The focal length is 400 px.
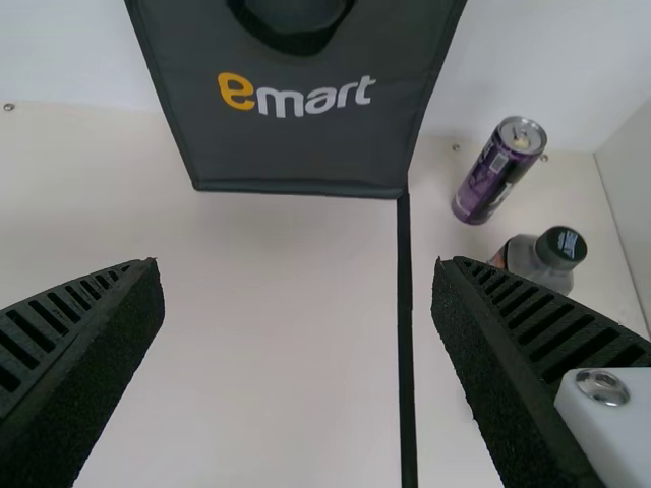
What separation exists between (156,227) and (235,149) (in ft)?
0.51

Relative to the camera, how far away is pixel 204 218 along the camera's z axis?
53.5 centimetres

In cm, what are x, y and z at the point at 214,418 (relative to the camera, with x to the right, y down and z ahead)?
(-11.9, 18.6, 42.3)

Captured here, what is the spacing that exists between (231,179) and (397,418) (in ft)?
1.18

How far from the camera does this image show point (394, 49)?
0.35 meters

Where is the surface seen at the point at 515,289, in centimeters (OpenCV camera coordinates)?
(4.4, 1.1, 9.3)

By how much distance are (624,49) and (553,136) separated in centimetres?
15.0

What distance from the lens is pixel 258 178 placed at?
20.94 inches

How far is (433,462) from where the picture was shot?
0.42 m

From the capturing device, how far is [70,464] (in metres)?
0.07

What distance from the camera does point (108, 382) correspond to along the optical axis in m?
0.08

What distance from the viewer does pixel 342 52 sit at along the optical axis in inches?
13.64

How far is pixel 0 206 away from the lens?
52.4cm

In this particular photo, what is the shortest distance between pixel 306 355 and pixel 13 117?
566 millimetres

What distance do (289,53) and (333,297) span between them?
0.915 ft

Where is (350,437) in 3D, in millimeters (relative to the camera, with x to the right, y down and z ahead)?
(26, 206, 423)

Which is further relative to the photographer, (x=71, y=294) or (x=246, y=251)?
(x=246, y=251)

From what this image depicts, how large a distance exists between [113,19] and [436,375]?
583 mm

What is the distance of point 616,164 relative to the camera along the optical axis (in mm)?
582

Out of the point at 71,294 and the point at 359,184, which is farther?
the point at 359,184

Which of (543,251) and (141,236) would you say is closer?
(543,251)

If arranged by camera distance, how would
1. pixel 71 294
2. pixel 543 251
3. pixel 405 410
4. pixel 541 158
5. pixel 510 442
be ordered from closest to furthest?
pixel 510 442, pixel 71 294, pixel 543 251, pixel 405 410, pixel 541 158

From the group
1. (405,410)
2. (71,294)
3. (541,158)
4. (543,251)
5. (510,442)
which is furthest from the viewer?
(541,158)
